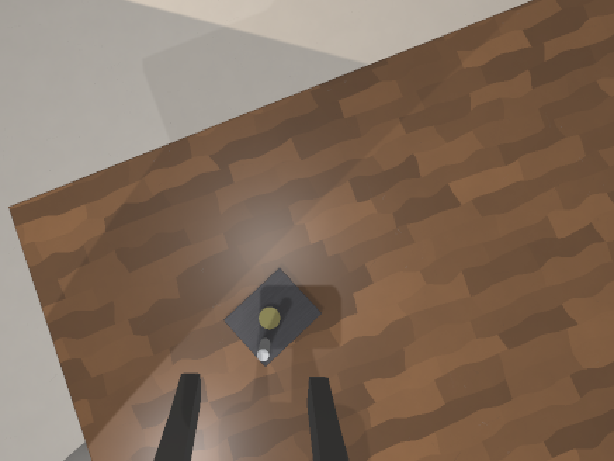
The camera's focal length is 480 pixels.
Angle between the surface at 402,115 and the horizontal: 0°
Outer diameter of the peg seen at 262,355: 1 cm
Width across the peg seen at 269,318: 2 cm
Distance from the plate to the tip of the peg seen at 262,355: 7 cm
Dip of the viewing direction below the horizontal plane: 84°
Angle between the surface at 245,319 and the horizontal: 0°
